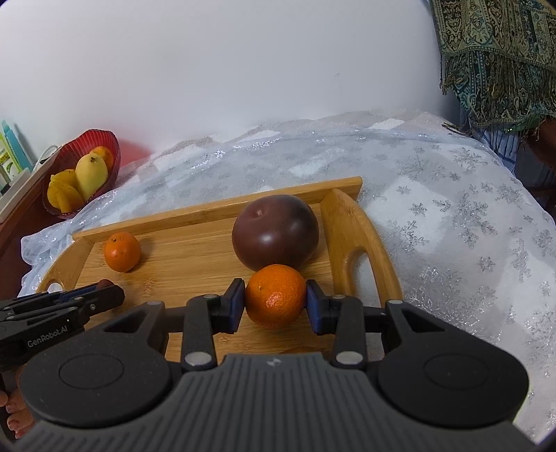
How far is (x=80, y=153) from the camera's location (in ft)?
1.556

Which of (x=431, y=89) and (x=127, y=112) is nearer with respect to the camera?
(x=431, y=89)

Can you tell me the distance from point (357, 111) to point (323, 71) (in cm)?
11.5

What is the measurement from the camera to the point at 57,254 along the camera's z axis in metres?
0.317

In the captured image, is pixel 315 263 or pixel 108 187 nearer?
pixel 315 263

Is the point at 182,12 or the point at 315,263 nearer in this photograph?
the point at 315,263

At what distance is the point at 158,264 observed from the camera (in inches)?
9.36

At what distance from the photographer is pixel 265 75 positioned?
45.8 cm

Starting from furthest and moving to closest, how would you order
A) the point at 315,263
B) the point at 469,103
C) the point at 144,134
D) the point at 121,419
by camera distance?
the point at 144,134
the point at 469,103
the point at 315,263
the point at 121,419

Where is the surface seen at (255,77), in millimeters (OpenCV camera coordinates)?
(-39, -289, 459)

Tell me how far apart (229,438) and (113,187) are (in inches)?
21.55

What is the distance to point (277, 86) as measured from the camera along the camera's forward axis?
0.473 m

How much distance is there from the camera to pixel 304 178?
301 mm

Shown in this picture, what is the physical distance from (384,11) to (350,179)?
0.409 meters

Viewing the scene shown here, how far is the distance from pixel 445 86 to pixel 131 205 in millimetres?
599

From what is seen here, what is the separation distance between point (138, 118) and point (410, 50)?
24.26 inches

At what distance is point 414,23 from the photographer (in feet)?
1.145

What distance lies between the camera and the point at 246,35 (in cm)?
39.8

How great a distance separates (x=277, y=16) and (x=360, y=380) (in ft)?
1.732

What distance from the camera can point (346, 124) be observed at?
410mm

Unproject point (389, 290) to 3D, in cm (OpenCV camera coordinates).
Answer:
(6.5, 4.0, 13.5)

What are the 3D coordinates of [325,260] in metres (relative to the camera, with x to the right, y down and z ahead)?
(0.039, 0.030, 0.200)

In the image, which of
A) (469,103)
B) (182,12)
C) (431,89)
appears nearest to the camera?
(469,103)
